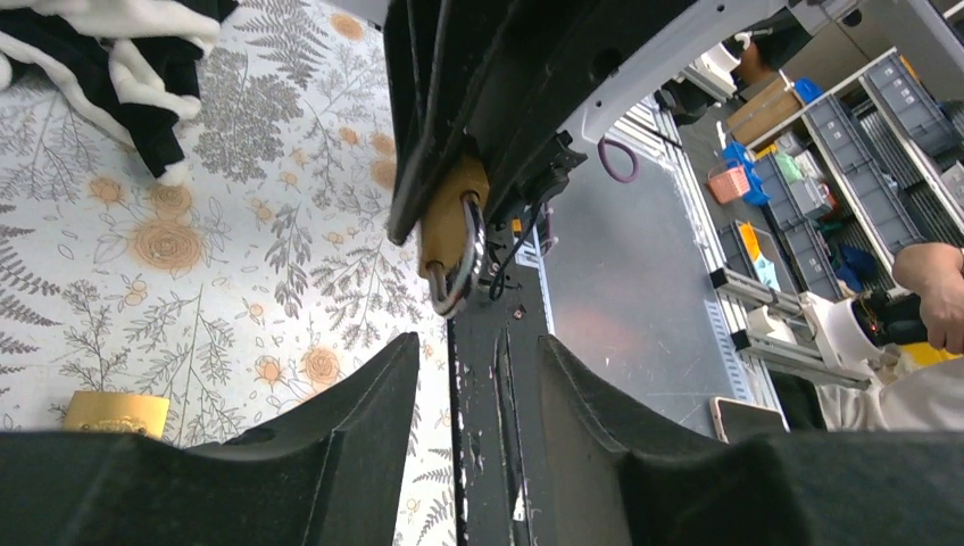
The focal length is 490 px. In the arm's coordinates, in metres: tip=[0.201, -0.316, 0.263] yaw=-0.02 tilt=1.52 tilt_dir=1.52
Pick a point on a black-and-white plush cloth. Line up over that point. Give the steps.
Black-and-white plush cloth: pixel (118, 50)
Going straight down, the gripper lands at: (278, 498)
Error right in the picture ≈ -0.200 m
Error up in the picture ≈ 0.283 m
Picture right, in the arm's axes = (cos(yaw), sin(yaw)) = (cos(-0.02), sin(-0.02)) = (1.000, -0.020)
Picture up, in the arm's axes = (-sin(yaw), cos(yaw)) = (0.020, 1.000)
Move = error right × picture right + error up × picture up = -0.200 × (1.000, -0.020) + 0.283 × (0.020, 1.000) = (-0.194, 0.287) m
Target = tip + move = (0.201, -0.316) + (-0.194, 0.287) = (0.007, -0.029) m
Distance to move = √((-0.194)² + 0.287²) = 0.346 m
Lined up before moving (within 0.02 m)? 0.346 ≥ 0.02, so no
